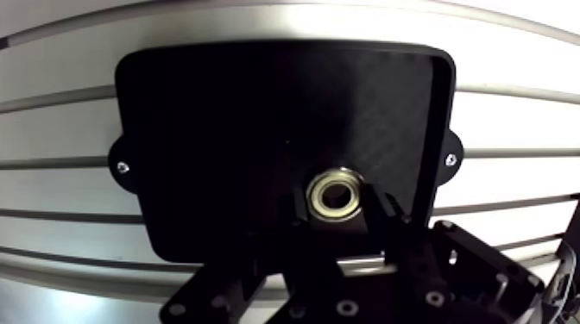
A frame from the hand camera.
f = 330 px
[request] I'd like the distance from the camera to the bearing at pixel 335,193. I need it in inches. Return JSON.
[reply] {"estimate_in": 7}
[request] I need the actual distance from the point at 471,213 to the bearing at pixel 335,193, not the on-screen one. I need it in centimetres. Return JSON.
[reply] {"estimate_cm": 14}
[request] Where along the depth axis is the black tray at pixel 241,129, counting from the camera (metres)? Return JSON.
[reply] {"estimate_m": 0.20}
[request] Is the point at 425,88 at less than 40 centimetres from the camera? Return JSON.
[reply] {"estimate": true}
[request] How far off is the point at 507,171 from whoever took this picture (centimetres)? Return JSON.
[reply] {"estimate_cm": 22}
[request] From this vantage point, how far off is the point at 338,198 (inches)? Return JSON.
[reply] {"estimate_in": 7}
